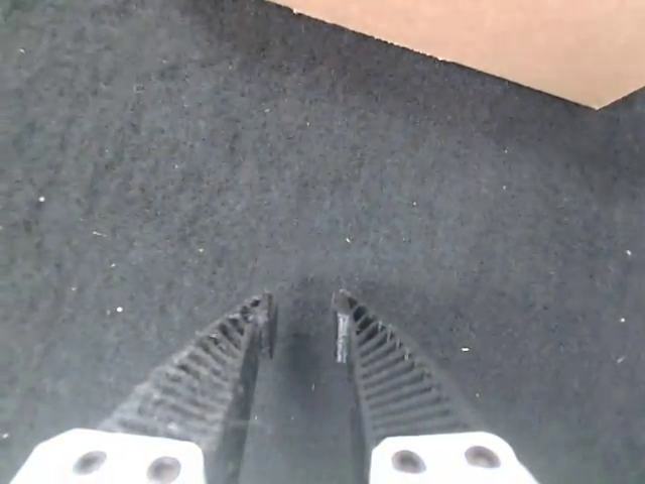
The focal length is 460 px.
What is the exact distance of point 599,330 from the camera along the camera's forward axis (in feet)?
0.467

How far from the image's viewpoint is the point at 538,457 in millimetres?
139

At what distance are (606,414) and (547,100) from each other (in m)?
0.099

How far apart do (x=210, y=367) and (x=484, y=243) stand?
9.1cm

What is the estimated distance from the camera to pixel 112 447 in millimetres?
74

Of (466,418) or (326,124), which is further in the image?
(326,124)

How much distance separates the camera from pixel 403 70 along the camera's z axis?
145 mm

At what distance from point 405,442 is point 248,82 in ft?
0.364

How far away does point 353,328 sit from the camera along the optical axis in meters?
0.113

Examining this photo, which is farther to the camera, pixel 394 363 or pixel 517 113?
pixel 517 113

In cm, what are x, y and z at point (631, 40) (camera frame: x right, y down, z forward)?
(7.8, -4.8, 11.2)

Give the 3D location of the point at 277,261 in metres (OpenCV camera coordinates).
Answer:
(-0.012, 0.008, 0.139)

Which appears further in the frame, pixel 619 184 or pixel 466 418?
pixel 619 184

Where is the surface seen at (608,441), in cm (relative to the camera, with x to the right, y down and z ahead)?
(9.0, 6.3, 14.1)

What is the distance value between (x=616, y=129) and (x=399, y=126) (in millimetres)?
69

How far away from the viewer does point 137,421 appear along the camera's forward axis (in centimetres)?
8.2

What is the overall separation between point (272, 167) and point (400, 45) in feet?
0.185

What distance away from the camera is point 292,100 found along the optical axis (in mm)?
143

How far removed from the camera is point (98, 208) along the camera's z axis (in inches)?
5.43

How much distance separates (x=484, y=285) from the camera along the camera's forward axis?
0.464 feet

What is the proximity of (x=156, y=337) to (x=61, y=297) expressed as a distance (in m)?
0.030
